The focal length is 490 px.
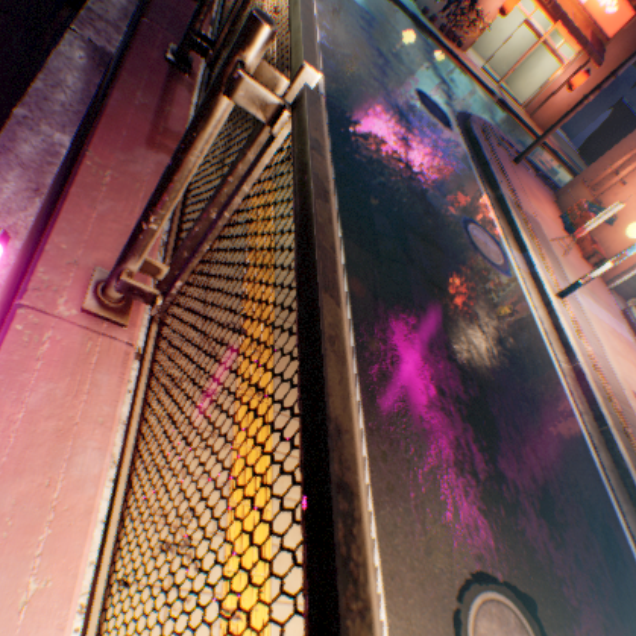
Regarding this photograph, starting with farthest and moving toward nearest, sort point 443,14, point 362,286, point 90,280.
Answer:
point 443,14 > point 362,286 > point 90,280

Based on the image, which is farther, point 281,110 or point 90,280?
point 90,280

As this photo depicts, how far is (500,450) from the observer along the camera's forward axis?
6060 millimetres

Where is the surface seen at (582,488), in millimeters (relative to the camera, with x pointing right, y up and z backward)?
(3784, -2475, -6890)

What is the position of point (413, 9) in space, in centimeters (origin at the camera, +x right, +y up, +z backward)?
(375, 1208, -2113)

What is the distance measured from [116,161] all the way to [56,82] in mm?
1953

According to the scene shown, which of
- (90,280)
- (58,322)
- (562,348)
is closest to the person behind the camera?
(58,322)

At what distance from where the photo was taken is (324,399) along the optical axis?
75cm

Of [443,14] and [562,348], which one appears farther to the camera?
[443,14]

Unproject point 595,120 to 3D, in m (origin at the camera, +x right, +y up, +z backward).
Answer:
(16.50, 11.49, -31.30)

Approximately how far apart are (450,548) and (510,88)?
27933 millimetres

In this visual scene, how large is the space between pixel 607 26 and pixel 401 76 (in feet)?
47.9

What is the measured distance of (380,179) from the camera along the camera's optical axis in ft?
28.7

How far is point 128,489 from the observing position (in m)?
1.61

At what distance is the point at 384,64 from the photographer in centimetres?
1375

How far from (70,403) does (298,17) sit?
164 centimetres

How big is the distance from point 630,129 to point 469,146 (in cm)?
2345

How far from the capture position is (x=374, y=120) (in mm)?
10429

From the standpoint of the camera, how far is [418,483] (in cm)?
469

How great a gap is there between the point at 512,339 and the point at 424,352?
9.58 ft

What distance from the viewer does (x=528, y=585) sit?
191 inches

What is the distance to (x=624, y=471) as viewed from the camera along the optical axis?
7.83 m

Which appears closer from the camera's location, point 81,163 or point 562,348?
point 81,163
